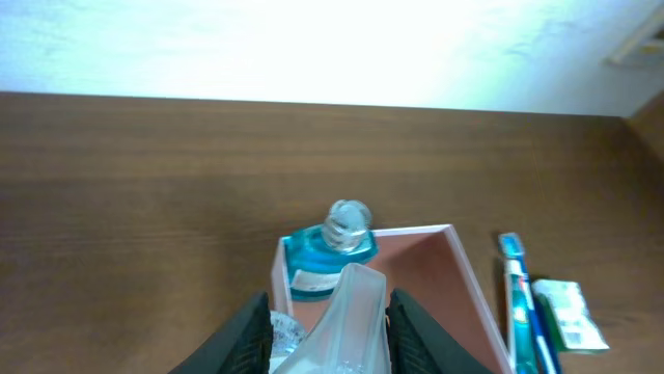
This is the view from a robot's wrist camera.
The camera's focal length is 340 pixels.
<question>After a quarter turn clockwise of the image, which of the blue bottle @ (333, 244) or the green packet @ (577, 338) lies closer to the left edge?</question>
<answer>the green packet</answer>
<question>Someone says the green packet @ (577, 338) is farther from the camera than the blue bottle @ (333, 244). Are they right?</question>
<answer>yes</answer>
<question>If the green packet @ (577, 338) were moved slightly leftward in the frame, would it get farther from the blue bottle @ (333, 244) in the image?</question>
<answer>no</answer>
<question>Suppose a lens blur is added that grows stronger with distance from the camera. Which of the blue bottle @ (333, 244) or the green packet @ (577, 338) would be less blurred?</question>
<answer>the blue bottle</answer>
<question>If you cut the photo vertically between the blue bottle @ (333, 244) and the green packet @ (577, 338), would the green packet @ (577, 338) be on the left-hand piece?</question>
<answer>no</answer>
